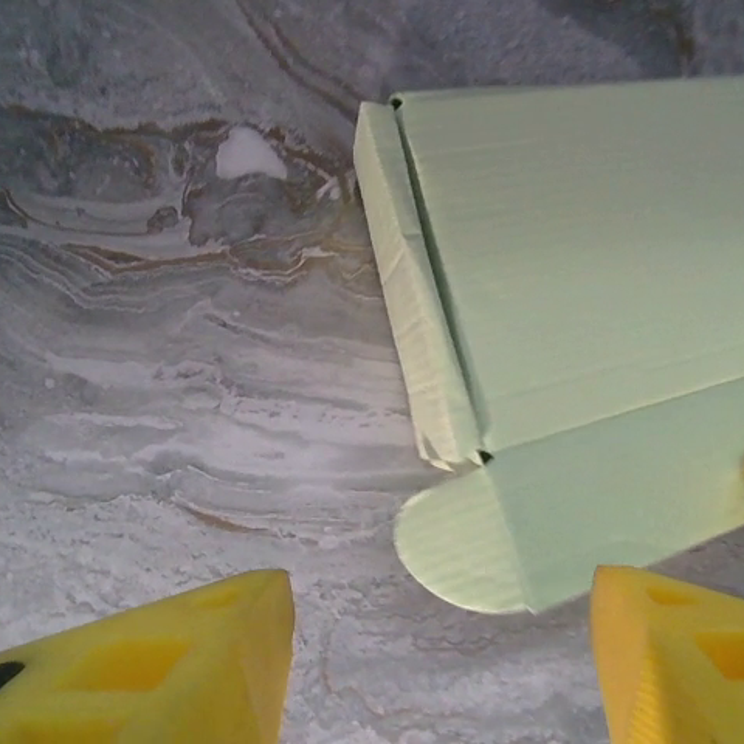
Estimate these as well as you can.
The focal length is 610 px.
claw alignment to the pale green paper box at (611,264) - right by 2 inches; up by 1 inch
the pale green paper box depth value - 7 inches
